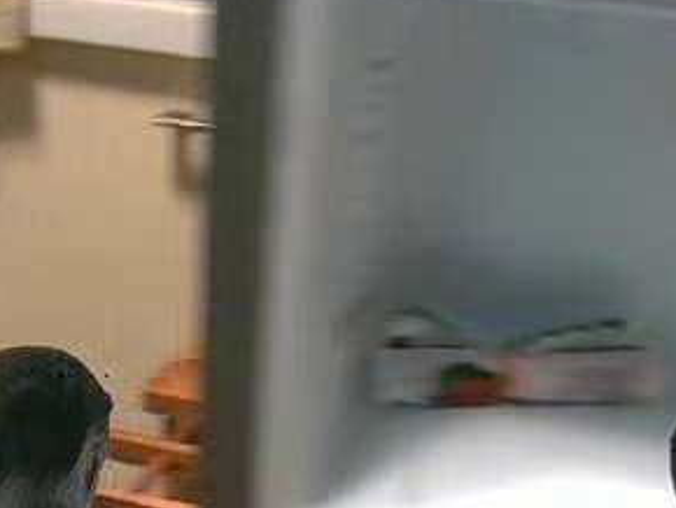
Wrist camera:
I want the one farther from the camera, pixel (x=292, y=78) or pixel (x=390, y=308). pixel (x=390, y=308)
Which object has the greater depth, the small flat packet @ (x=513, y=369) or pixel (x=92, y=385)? small flat packet @ (x=513, y=369)
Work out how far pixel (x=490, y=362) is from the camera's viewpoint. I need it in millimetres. 411
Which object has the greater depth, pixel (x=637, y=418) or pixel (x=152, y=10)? pixel (x=152, y=10)
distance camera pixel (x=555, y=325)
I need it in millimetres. 448
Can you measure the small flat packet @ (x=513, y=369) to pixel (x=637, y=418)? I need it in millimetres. 62
